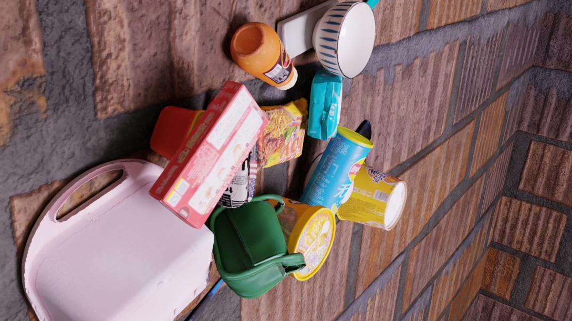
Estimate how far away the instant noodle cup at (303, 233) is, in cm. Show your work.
Endpoints: (303, 203), (303, 281)
True span ≈ 12.4 cm
Span in the image = 281 - 203 = 78 px
Focal length ≈ 480 px
Depth = focal length · true span / span in the image = 480 · 12.4 / 78 = 76.3 cm
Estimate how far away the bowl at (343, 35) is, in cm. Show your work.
Endpoints: (346, 1), (346, 78)
True span ≈ 11.9 cm
Span in the image = 78 - 1 = 77 px
Depth = focal length · true span / span in the image = 480 · 11.9 / 77 = 74.2 cm
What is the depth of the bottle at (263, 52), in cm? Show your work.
Endpoints: (231, 39), (297, 75)
True span ≈ 10.6 cm
Span in the image = √((297 - 231)² + (75 - 39)²) = 75 px
Depth = focal length · true span / span in the image = 480 · 10.6 / 75 = 67.8 cm
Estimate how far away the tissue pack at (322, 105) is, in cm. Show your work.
Endpoints: (329, 72), (320, 139)
True span ≈ 11.0 cm
Span in the image = √((329 - 320)² + (139 - 72)²) = 68 px
Depth = focal length · true span / span in the image = 480 · 11.0 / 68 = 77.6 cm
